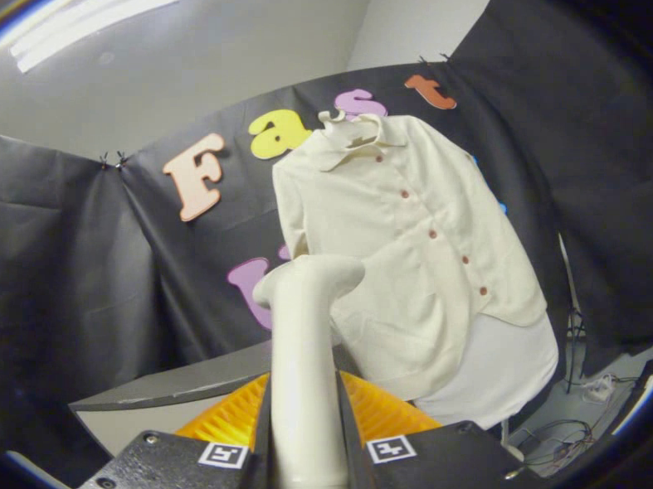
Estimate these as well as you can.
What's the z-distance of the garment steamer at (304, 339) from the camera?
approximately 5.0 inches

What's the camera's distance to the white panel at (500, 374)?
approximately 14.5 inches

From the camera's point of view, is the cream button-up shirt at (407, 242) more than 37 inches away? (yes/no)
no

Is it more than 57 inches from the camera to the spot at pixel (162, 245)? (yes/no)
no

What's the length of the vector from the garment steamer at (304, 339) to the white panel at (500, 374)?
approximately 18.3 inches

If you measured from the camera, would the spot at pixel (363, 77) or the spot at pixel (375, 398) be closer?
the spot at pixel (375, 398)

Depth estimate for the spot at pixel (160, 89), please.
approximately 59.8 inches

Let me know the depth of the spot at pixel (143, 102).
approximately 60.0 inches

